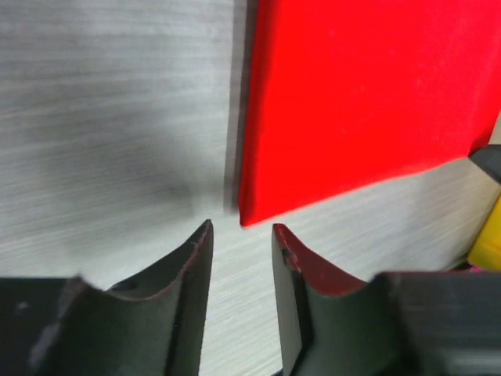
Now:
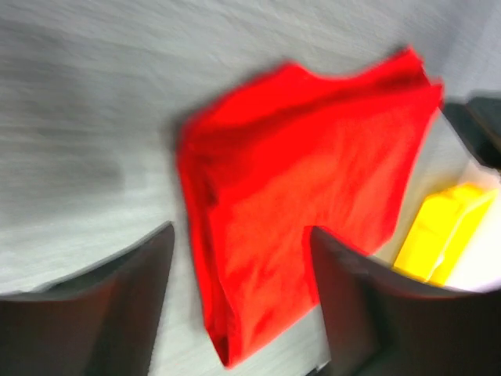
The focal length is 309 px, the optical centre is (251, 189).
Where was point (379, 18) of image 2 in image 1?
out of view
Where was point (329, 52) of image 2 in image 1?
out of view
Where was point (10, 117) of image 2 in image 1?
out of view
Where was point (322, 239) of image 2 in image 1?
on the gripper
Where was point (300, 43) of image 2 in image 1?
out of view
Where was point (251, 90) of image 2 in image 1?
out of view
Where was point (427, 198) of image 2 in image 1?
out of view
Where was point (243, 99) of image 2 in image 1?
out of view
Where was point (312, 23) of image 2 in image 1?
out of view
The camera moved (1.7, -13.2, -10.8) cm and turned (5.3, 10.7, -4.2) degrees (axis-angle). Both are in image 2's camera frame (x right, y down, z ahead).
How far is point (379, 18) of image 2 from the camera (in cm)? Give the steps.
Same point in image 1: out of view, so can't triangulate
Estimated depth ≈ 23.4 cm
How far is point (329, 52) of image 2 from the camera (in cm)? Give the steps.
Same point in image 1: out of view, so can't triangulate
Estimated depth ≈ 21.5 cm
